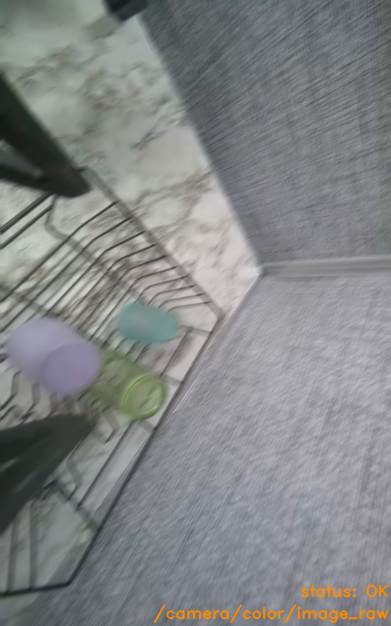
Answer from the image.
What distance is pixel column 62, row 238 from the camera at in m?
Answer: 0.364 m
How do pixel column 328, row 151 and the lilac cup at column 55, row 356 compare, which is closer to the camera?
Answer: the lilac cup at column 55, row 356
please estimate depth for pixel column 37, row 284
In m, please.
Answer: 0.345 m
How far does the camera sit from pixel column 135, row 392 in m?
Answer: 0.284 m
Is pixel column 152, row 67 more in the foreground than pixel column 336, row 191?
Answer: yes
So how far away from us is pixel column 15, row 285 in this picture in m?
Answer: 0.328 m
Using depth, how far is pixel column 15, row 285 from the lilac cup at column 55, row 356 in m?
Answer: 0.174 m
